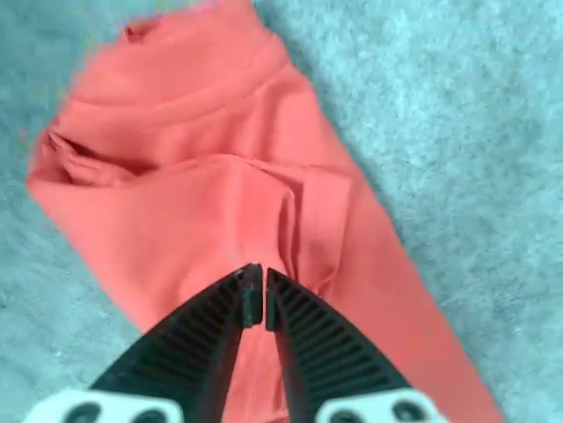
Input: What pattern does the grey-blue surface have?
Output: Mottled
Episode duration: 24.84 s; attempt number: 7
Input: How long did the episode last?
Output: The episode lasted 24.84 s.
Input: Would the surface at <283, 183> be more than 4 inches from the camera in this shot? Reply YES or NO.
Output: YES
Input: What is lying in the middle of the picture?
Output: It is a crumpled piece of red fabric that looks like a garment.
Input: So is the red shirt located at <203, 195> further from the camera than 4 inches, would you say? Reply YES or NO.
Output: YES
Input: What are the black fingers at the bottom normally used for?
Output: They are used for gripping and picking up objects.
Input: What is the distance between the surface at <188, 92> and the red shirt located at <203, 195>, measured point to point, in inches?
Output: 1.5
